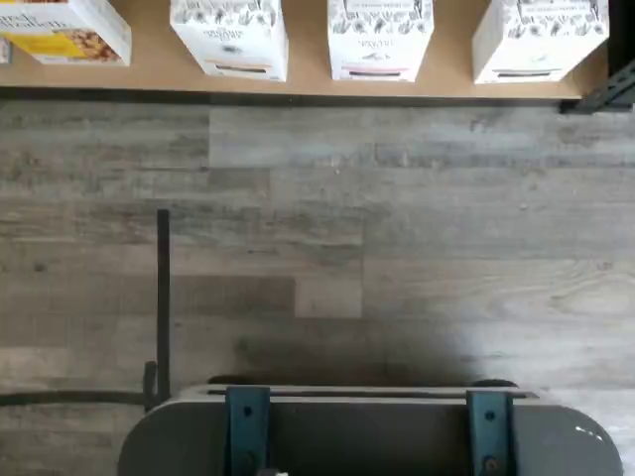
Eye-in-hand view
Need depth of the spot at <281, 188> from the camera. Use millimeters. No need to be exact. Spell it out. nine hundred forty-three millimetres
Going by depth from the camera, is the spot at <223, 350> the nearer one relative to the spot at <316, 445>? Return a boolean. false
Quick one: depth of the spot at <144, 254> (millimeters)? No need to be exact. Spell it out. nine hundred forty-seven millimetres
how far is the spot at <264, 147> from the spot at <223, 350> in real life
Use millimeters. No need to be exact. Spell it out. three hundred twenty-six millimetres
